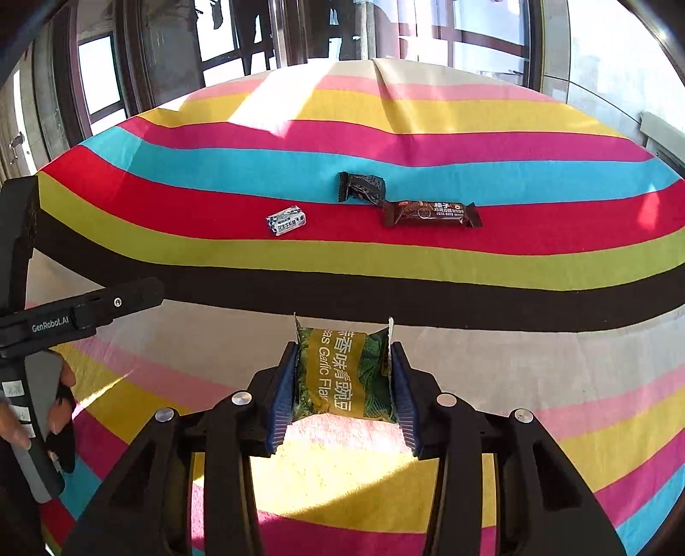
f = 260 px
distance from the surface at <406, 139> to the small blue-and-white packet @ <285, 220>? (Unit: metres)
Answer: Roughly 0.199 metres in a straight line.
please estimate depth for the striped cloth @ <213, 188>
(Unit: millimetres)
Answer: Looks like 324 millimetres.
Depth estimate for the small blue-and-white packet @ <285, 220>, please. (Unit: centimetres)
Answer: Approximately 26.3 centimetres.
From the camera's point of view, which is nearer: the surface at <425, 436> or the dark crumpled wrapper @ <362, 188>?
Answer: Closer: the surface at <425, 436>
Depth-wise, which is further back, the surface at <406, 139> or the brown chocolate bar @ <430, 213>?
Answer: The surface at <406, 139> is the farther one.
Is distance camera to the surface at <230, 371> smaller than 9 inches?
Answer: Yes.
